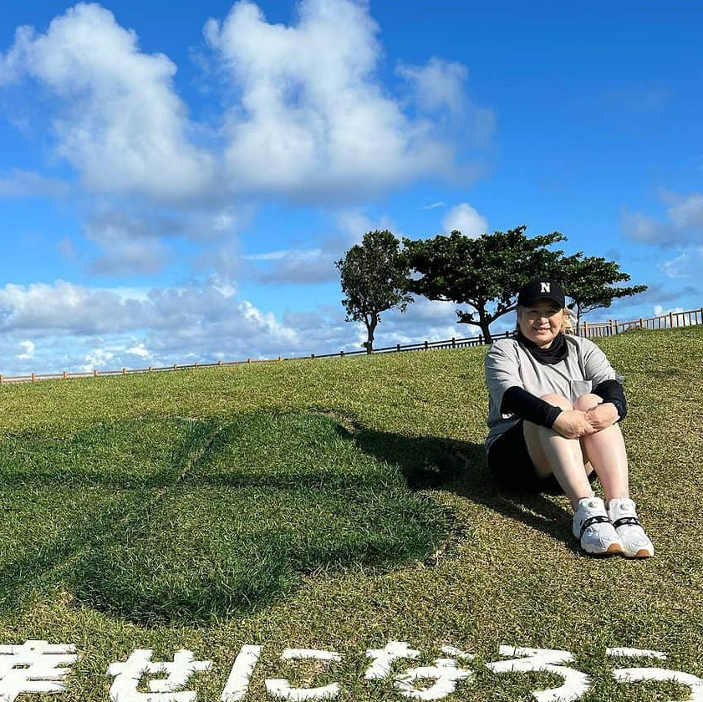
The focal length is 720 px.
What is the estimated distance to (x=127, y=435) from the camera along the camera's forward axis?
25.6ft

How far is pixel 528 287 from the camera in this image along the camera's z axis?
5.44 m

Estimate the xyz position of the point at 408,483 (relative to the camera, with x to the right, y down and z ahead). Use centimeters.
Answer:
(48, 113, 619)

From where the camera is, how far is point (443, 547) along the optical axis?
194 inches

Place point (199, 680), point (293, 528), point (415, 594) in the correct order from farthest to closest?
1. point (293, 528)
2. point (415, 594)
3. point (199, 680)

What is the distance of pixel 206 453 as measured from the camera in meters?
7.21

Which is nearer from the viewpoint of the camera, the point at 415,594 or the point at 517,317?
the point at 415,594

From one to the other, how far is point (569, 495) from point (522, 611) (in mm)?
1144

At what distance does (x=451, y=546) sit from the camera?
194 inches

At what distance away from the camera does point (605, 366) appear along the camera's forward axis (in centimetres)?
550

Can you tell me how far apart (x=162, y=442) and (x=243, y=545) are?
3039mm

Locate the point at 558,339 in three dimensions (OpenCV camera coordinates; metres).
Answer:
(1.56, -0.08, 5.57)

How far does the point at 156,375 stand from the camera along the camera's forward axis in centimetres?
1347

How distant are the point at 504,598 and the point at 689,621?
0.95m

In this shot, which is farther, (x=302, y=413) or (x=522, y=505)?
(x=302, y=413)

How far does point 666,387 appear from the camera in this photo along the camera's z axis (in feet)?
28.5

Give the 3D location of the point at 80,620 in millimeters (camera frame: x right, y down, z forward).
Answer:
(-1597, 1591, 4184)

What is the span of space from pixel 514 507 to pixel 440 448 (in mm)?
1466

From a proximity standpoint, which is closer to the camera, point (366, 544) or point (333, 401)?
point (366, 544)

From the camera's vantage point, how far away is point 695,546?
492 cm

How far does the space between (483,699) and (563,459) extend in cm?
200

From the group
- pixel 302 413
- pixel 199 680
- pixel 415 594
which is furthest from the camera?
pixel 302 413

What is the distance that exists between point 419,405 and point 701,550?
12.9 feet
